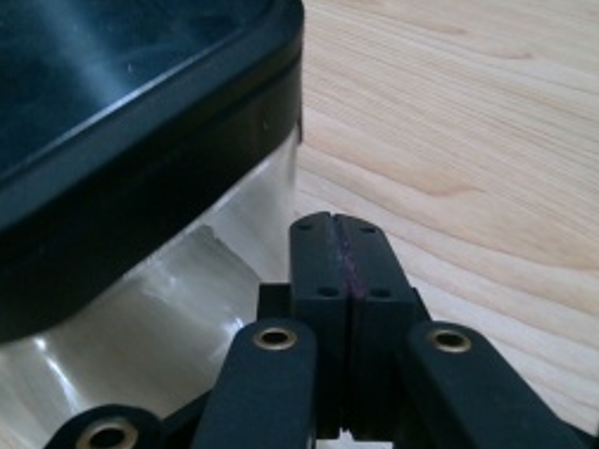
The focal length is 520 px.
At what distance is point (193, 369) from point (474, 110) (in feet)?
0.485

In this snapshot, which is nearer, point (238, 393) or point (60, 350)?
point (238, 393)

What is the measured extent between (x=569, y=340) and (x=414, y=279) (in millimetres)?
44

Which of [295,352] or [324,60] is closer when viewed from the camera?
[295,352]

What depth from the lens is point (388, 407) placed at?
7.7cm

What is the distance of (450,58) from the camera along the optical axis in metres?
0.232

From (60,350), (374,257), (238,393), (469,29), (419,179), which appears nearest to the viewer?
(238,393)

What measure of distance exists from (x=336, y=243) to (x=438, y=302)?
6.5 centimetres

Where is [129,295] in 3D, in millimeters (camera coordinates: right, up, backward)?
(-48, -20, -145)

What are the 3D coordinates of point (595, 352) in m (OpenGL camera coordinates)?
(0.079, -0.034, -0.138)

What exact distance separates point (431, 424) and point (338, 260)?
0.109 feet

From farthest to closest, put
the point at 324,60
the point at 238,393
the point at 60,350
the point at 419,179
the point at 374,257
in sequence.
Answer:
1. the point at 324,60
2. the point at 419,179
3. the point at 60,350
4. the point at 374,257
5. the point at 238,393

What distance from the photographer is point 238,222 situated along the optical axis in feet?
0.540

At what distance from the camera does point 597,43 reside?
0.245 meters

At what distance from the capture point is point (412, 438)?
0.071m

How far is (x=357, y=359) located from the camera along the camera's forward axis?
77mm

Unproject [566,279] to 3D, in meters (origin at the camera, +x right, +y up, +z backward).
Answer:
(0.079, -0.016, -0.154)

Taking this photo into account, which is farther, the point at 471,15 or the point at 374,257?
the point at 471,15

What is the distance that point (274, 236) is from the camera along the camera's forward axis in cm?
16.2

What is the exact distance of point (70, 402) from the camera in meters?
0.124

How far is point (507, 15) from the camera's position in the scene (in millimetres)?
260

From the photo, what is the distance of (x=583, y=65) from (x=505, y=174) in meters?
0.090

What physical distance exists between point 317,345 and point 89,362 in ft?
0.281
